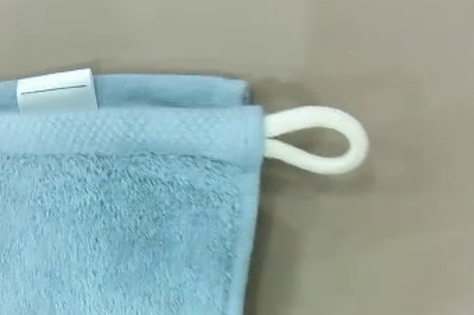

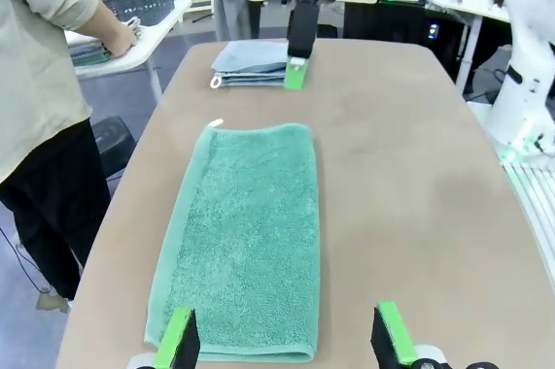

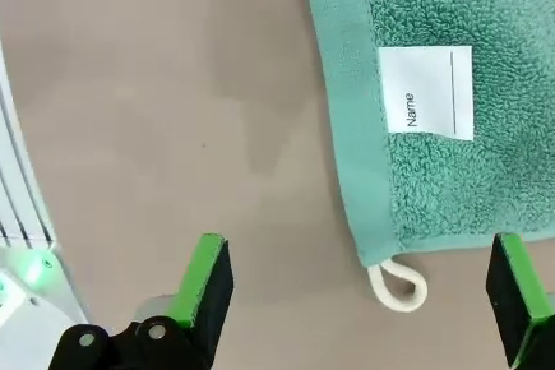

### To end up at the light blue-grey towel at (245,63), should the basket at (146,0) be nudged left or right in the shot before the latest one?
right

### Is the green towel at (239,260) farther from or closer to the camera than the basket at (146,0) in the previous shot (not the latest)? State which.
closer

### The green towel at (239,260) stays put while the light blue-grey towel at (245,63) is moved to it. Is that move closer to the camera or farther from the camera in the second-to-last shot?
closer

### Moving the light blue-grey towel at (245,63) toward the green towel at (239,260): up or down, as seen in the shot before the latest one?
down

